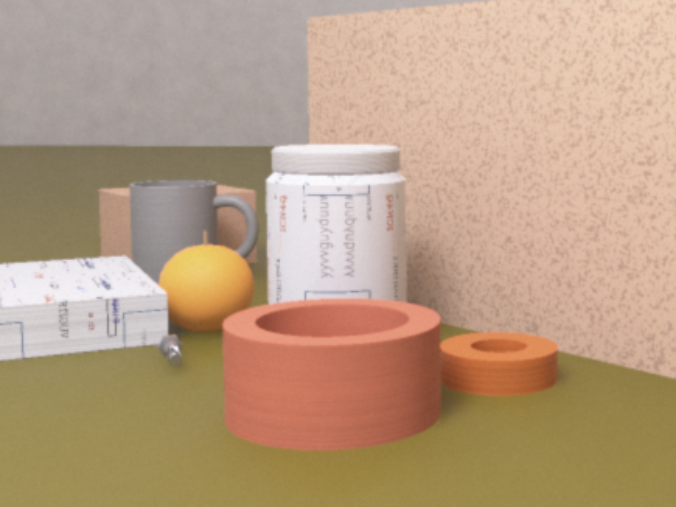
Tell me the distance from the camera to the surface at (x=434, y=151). 704 mm
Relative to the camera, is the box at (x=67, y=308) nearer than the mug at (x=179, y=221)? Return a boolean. true
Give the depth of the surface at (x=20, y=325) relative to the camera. 644 mm
